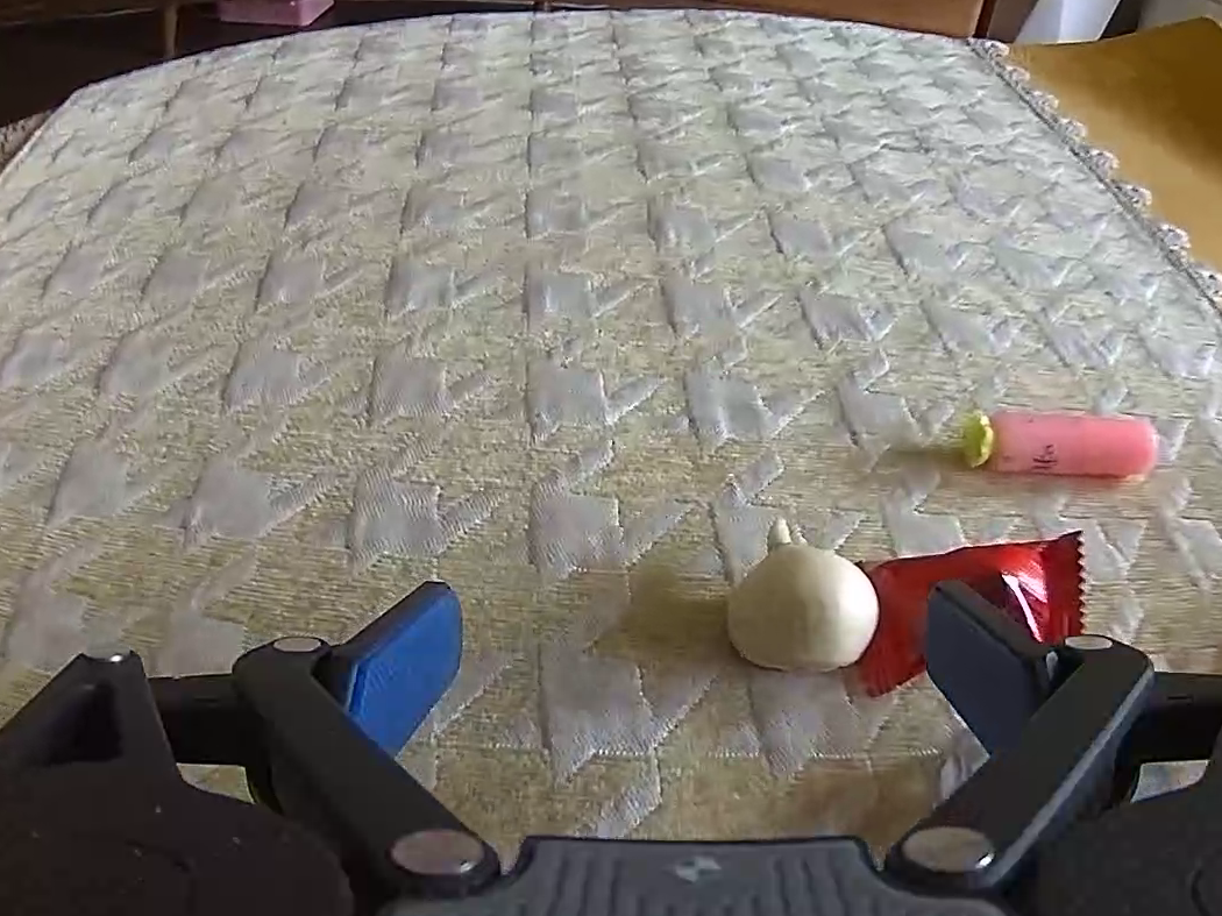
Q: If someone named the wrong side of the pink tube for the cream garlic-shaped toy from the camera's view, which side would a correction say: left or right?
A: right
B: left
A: B
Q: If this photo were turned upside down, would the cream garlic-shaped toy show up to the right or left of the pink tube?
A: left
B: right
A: B
